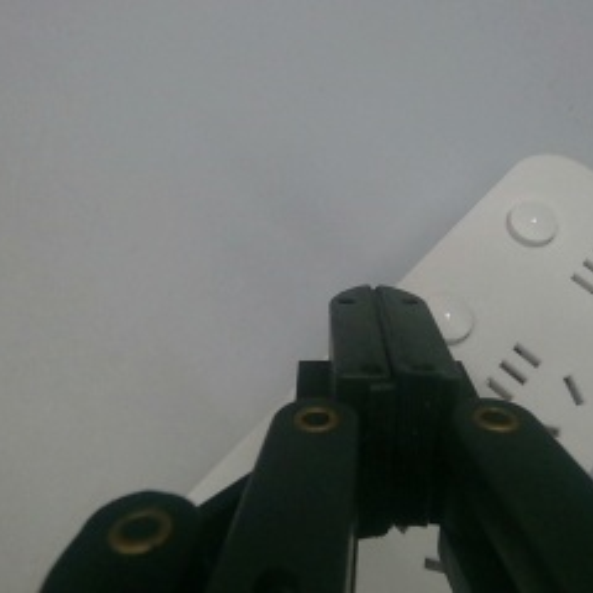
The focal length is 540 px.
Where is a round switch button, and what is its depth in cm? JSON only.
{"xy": [532, 218], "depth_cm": 15.7}
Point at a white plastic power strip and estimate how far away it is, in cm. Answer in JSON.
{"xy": [562, 282], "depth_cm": 14.9}
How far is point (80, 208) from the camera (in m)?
0.195
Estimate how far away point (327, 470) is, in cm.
6.0
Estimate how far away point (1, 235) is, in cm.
19.0
